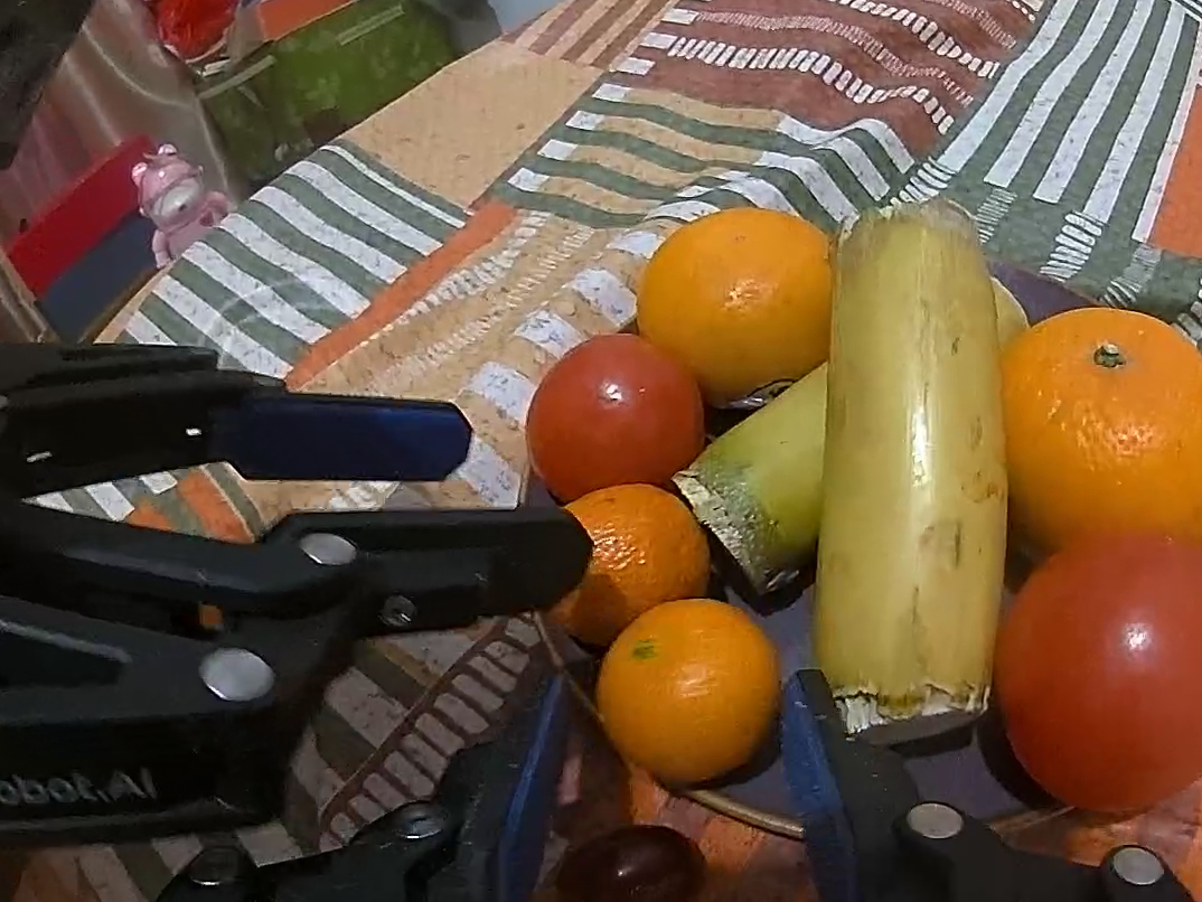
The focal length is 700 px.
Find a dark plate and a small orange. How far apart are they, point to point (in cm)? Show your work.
Dark plate: at (966, 769), depth ≈ 12.2 cm
Small orange: at (686, 688), depth ≈ 10.9 cm
Difference across the image ≈ 6.0 cm
Depth difference = 12.2 - 10.9 = 1.3 cm
Total distance = √(difference across the image² + depth difference²) = √(6.0² + 1.3²) = 6.1 cm
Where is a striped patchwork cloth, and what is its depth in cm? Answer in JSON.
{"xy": [1139, 142], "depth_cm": 23.9}
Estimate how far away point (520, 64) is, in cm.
34.4
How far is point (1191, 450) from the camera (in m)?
0.109
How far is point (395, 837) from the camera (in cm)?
7.3
